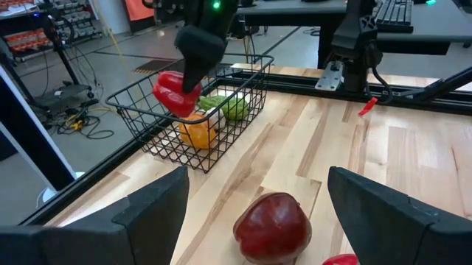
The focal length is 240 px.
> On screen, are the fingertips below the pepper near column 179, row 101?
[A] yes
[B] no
[A]
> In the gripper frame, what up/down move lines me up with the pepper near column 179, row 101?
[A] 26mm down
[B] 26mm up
[A]
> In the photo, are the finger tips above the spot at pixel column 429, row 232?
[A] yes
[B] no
[A]
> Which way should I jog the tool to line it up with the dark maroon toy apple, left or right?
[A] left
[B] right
[B]
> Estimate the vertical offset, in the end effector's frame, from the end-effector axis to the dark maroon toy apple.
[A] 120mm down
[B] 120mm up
[A]
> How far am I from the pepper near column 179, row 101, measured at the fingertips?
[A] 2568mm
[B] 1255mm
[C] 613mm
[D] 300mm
[D]
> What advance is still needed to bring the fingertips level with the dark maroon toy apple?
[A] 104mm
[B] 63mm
[A]
